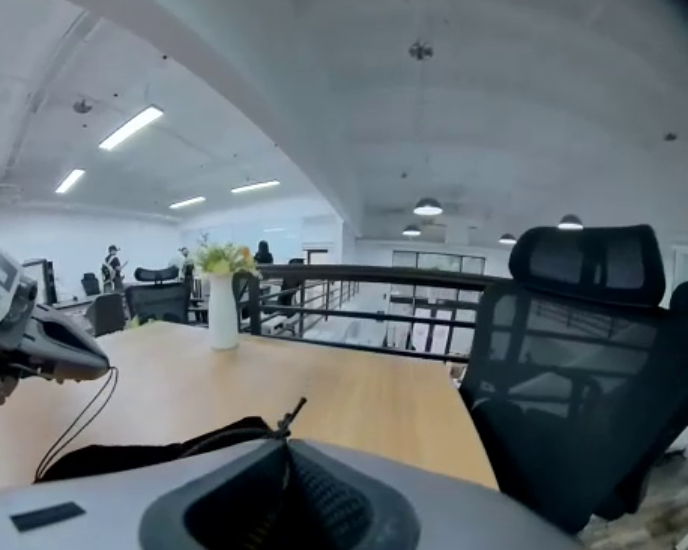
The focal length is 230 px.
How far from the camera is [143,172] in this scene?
333.6 cm

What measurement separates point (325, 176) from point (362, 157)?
4.856ft

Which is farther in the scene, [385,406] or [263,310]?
[263,310]

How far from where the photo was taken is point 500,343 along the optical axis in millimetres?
523

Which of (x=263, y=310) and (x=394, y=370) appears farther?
(x=263, y=310)

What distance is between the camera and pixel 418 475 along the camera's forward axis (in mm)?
61

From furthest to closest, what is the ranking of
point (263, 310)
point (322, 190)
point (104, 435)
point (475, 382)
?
point (322, 190)
point (263, 310)
point (475, 382)
point (104, 435)

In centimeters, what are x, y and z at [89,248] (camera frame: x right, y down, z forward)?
(-543.5, -96.4, 315.8)

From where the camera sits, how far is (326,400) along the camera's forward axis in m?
0.38

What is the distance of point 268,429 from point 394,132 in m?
4.12

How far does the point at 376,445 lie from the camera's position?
272 millimetres

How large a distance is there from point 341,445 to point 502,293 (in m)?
0.55

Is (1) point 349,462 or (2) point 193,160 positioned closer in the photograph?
(1) point 349,462

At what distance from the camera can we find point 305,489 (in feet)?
0.22

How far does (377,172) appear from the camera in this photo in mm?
4447

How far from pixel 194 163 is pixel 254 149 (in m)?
1.21

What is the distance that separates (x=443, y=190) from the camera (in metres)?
4.85

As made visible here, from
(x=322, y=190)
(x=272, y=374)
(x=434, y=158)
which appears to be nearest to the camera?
(x=272, y=374)

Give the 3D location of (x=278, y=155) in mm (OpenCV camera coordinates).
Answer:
(-1059, -2159, 3833)

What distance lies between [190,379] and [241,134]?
393.5 cm

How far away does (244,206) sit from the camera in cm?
526.1

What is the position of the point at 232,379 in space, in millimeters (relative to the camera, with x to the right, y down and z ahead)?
(-240, 224, 416)

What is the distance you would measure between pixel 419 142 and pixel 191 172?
4148 millimetres
